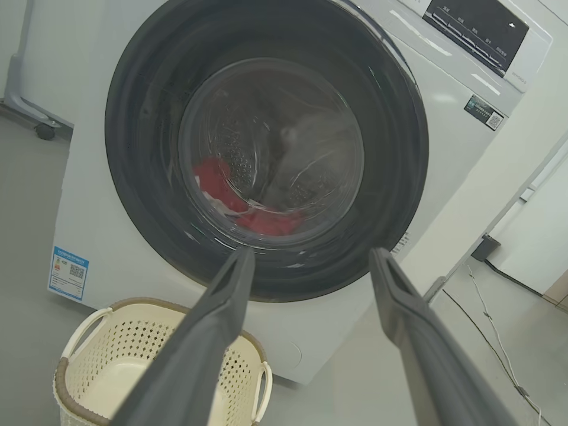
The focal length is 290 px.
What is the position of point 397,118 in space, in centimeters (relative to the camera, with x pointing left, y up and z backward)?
(-15.3, 12.7, -38.1)

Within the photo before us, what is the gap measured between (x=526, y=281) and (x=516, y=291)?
396 mm

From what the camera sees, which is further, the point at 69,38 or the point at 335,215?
the point at 69,38

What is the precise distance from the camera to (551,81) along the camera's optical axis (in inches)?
30.33

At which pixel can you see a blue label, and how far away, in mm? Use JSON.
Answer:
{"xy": [68, 273], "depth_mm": 538}

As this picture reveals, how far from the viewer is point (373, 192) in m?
0.431

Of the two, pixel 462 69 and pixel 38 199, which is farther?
pixel 38 199

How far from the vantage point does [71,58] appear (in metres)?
0.872

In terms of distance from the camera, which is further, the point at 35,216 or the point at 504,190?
the point at 504,190

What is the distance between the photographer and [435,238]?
3.398ft

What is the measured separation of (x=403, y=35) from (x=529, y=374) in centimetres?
161.0

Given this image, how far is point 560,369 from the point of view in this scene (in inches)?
55.05

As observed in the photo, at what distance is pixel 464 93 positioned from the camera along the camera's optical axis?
1.236 ft

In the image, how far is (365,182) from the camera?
0.436 metres

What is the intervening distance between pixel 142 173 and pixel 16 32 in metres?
0.808

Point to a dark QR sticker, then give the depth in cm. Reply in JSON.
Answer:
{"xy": [483, 112], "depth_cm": 38.2}

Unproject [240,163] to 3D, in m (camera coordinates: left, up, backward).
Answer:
(0.072, 0.082, -0.497)

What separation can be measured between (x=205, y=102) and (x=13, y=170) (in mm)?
719

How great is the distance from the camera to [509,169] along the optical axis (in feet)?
2.936
